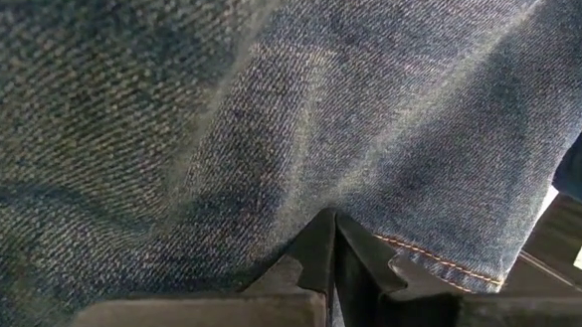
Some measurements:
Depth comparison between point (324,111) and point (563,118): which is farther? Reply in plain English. Measured from the camera, the farther of point (324,111) and point (563,118) is point (563,118).
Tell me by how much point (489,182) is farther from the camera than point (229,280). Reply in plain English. The additional distance from the camera to point (489,182), beyond point (229,280), is 3.0 cm.
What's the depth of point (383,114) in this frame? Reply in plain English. The z-distance from the camera to point (383,114) is 9.8 cm.
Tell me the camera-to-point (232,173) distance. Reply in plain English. From the viewpoint of this photo, point (232,173) is 8.4 cm away.
